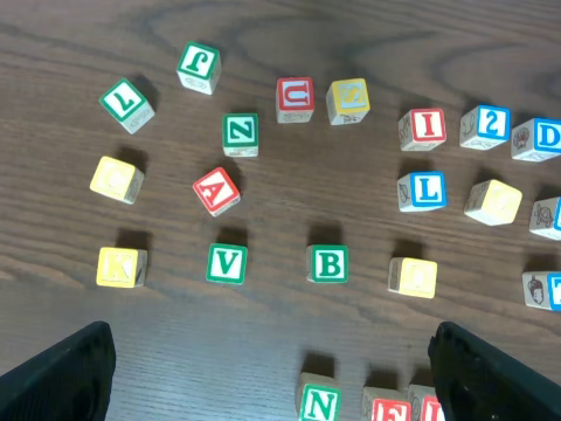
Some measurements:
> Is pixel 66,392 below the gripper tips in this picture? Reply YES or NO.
YES
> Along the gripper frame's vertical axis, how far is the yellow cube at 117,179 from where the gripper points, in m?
down by 0.041 m
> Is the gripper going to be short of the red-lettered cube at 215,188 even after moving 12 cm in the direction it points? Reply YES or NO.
YES
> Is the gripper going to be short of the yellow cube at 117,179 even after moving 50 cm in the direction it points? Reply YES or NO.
NO
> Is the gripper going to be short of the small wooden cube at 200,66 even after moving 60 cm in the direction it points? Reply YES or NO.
NO
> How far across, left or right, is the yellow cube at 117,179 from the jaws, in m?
left by 0.124 m
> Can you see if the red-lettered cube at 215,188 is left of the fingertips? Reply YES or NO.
YES
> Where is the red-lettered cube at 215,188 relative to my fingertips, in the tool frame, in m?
left by 0.044 m, down by 0.049 m, forward by 0.218 m
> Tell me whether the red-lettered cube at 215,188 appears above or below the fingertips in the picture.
above
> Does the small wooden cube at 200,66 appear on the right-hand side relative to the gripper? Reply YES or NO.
NO
